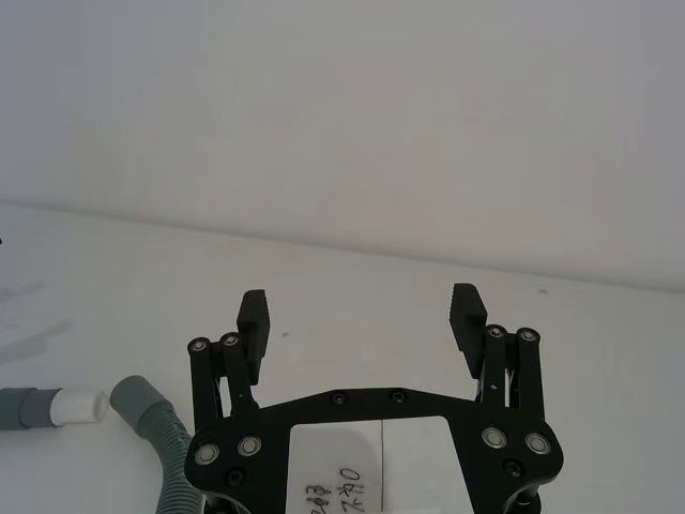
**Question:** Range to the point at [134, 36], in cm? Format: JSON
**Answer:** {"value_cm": 39.2}

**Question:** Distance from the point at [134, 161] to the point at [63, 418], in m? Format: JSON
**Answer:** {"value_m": 0.299}

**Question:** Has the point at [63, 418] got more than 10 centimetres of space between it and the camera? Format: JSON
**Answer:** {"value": true}

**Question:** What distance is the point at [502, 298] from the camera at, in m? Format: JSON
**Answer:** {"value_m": 0.406}

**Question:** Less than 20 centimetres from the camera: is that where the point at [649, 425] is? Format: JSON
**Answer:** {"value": false}

